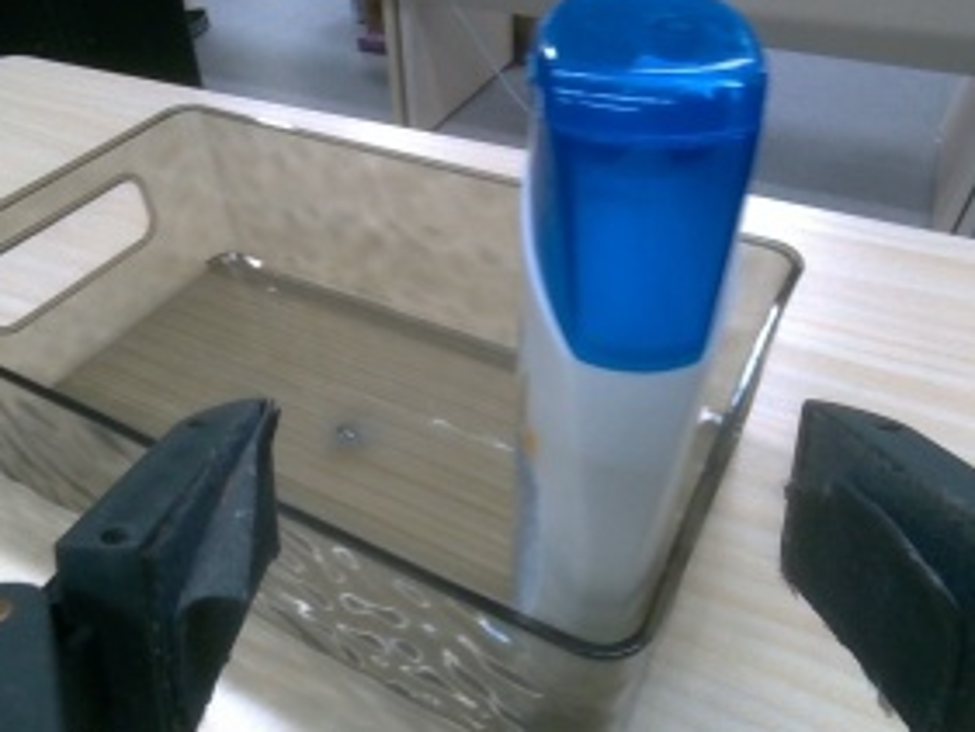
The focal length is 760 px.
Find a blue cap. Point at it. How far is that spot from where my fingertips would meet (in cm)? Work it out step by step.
Where the fingertips would meet: pixel (519, 449), depth ≈ 11.2 cm
Blue cap: pixel (647, 71), depth ≈ 9.8 cm
Forward = object depth − fingertip depth = 9.8 − 11.2 = -1.4 cm
Right of the fingertips ≈ 1.6 cm
Down from the fingertips ≈ -5.0 cm
Distance = √(forward² + right² + down²) = √((-1.4)² + 1.6² + (-5.0)²) = 5.4 cm
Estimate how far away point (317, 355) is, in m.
0.320
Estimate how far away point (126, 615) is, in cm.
6.6
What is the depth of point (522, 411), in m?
0.145
